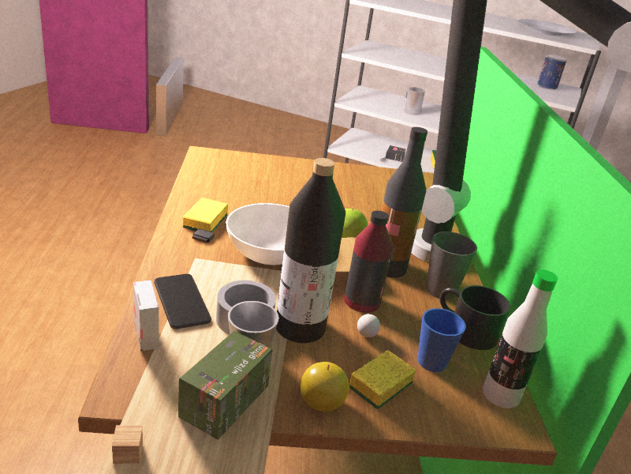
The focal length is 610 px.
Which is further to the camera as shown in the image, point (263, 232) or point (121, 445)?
point (263, 232)

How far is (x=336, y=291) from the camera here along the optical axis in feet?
3.819

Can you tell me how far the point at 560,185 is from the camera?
1.041 meters

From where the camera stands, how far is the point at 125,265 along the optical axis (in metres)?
2.323

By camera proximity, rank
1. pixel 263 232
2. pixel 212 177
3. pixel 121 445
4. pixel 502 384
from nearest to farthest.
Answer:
pixel 121 445, pixel 502 384, pixel 263 232, pixel 212 177

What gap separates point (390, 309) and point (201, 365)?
1.383 ft

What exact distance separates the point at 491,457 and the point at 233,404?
385 mm

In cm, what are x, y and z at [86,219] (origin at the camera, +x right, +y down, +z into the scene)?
(-96.5, -7.5, 257.0)

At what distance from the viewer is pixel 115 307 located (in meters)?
2.101

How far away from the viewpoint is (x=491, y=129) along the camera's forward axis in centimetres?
139.9

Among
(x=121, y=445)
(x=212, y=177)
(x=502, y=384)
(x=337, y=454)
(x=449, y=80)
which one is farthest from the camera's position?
(x=337, y=454)

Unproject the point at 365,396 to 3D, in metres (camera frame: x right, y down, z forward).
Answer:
(0.076, 0.241, 0.925)

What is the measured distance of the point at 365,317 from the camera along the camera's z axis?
1045 millimetres

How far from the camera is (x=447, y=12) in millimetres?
2245

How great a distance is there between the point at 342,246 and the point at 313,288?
28.9 centimetres

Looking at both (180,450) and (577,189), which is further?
(577,189)

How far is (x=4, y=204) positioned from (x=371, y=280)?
6.829 ft

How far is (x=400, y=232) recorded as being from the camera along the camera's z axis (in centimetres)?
117.7

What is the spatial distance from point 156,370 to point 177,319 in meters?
0.115

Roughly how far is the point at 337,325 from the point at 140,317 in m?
0.341

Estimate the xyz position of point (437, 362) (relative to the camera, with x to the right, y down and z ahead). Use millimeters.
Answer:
(198, 203, 990)

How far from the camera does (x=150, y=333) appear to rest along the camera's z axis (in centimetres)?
94.6
